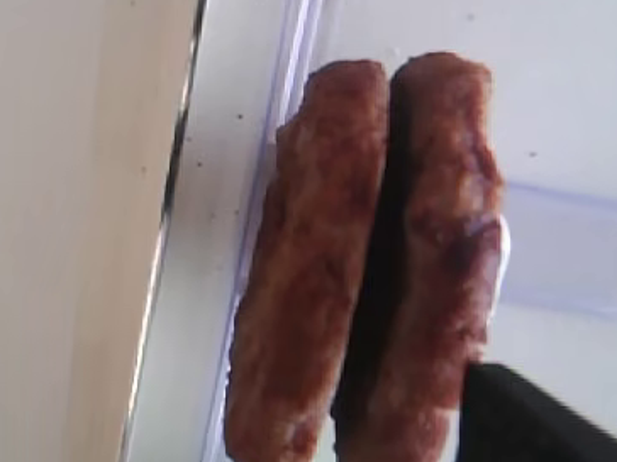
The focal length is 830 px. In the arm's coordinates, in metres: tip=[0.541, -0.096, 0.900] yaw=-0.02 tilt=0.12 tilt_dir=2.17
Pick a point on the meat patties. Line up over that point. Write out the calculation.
Meat patties: pixel (316, 259)
Where the gripper would land: (239, 226)
Gap right in the picture ≈ 0.016 m
Gap up in the picture ≈ 0.017 m (measured in the arm's xy plane; from this camera angle, the point appears below the landing spot)
Picture right, in the arm's axes = (cos(yaw), sin(yaw)) = (cos(-0.02), sin(-0.02)) = (1.000, -0.020)
Picture up, in the arm's axes = (-sin(yaw), cos(yaw)) = (0.020, 1.000)
Move = gap right * picture right + gap up * picture up = 0.016 * (1.000, -0.020) + 0.017 * (0.020, 1.000) = (0.016, 0.017) m
New position = tip + move = (0.541, -0.096) + (0.016, 0.017) = (0.557, -0.079) m
Length of the move = sqrt(0.016^2 + 0.017^2) = 0.023 m
Lined up already (within 0.02 m)? 0.023 >= 0.02, so no
